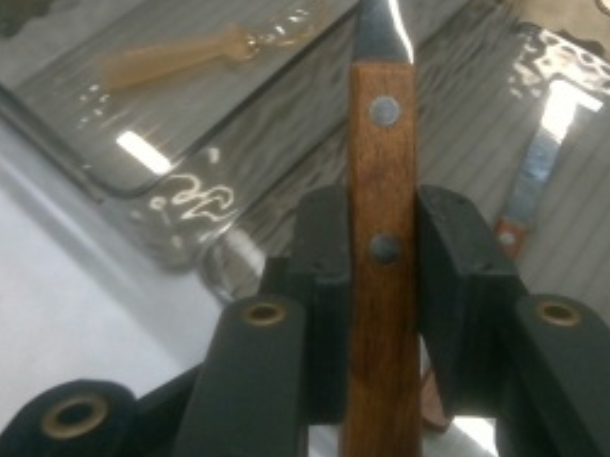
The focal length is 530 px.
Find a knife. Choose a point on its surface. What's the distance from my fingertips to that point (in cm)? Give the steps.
Where the fingertips would meet: pixel (376, 223), depth ≈ 11.2 cm
Knife: pixel (380, 448), depth ≈ 8.2 cm
Forward = object depth − fingertip depth = 8.2 − 11.2 = -3.0 cm
Right of the fingertips ≈ -0.2 cm
Down from the fingertips ≈ 3.3 cm
Straight-line distance = √(forward² + right² + down²) = √((-3.0)² + (-0.2)² + 3.3²) = 4.5 cm
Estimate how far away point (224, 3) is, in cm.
32.3
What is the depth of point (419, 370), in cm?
8.5
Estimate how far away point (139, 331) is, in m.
0.225
